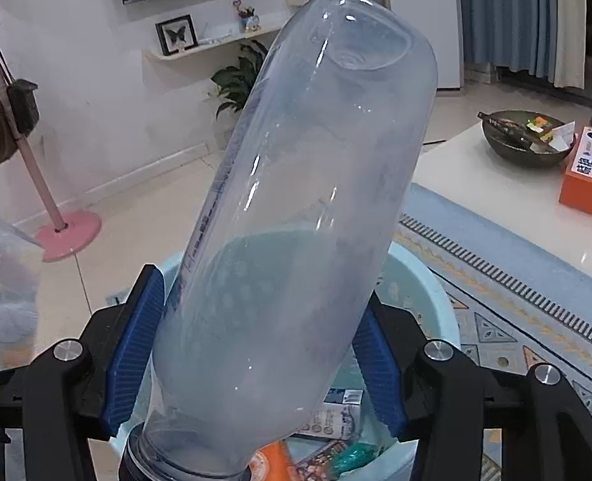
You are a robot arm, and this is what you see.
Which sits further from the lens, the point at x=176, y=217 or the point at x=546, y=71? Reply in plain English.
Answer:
Of the point at x=546, y=71 and the point at x=176, y=217, the one farther from the camera is the point at x=546, y=71.
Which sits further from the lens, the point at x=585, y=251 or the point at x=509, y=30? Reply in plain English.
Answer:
Of the point at x=509, y=30 and the point at x=585, y=251, the one farther from the camera is the point at x=509, y=30.
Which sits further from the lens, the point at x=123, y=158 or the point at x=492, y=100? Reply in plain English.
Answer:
Of the point at x=492, y=100 and the point at x=123, y=158, the one farther from the camera is the point at x=492, y=100.
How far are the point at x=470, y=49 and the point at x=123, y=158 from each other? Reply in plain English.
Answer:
The direct distance between the point at x=470, y=49 and the point at x=123, y=158 works out to 2.22m.
